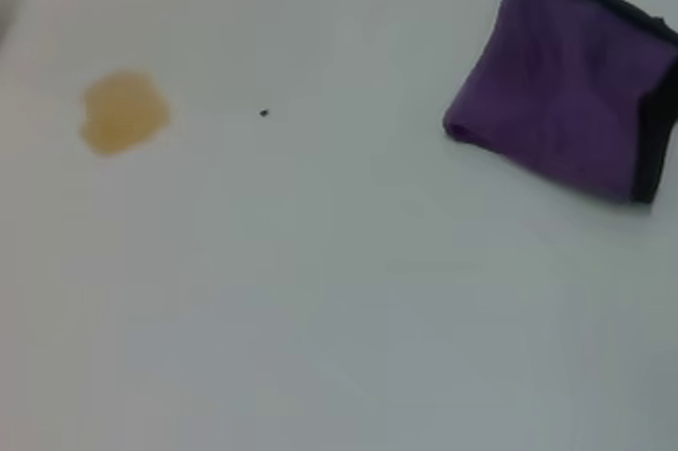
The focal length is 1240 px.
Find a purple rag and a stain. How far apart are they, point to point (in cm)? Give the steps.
Purple rag: pixel (574, 93), depth ≈ 59.5 cm
Stain: pixel (130, 109), depth ≈ 59.6 cm
Offset across the image ≈ 21.2 cm
Depth offset = 59.6 - 59.5 = 0.1 cm
Total distance = √(offset across the image² + depth offset²) = √(21.2² + 0.1²) = 21.2 cm
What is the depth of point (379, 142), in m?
0.589
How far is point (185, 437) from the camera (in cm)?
51.3
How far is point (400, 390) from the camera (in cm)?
52.5
